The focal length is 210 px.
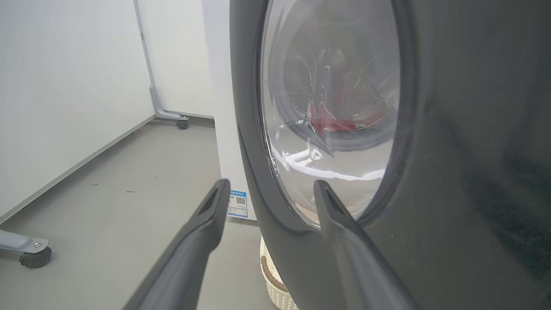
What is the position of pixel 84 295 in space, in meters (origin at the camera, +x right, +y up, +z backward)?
(-0.400, -0.307, -0.425)

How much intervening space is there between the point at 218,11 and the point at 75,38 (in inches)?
26.53

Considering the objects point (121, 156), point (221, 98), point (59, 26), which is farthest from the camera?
point (121, 156)

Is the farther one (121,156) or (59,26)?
(121,156)

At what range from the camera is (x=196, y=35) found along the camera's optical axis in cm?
87.2

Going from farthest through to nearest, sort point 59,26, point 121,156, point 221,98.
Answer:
point 121,156 > point 59,26 > point 221,98

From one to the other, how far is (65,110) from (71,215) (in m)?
0.367

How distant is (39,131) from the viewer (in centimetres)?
64.6

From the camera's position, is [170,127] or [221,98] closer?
[221,98]

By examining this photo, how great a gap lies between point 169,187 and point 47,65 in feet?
1.755

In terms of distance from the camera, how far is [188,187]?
73.3 cm

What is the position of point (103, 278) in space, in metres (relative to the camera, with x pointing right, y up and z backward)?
(-0.382, -0.289, -0.460)

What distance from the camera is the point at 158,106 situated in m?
1.077

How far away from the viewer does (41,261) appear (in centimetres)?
46.0

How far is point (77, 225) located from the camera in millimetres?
570

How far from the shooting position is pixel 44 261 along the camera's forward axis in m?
0.464

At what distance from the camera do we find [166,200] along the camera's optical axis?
2.218 ft

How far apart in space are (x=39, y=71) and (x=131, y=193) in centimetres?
46.5

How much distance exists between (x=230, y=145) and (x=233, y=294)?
328 mm

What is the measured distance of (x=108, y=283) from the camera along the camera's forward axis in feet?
1.482

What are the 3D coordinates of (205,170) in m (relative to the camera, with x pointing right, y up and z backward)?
(-0.260, -0.078, -0.814)

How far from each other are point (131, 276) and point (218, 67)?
500 millimetres

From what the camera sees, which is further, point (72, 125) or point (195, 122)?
point (195, 122)
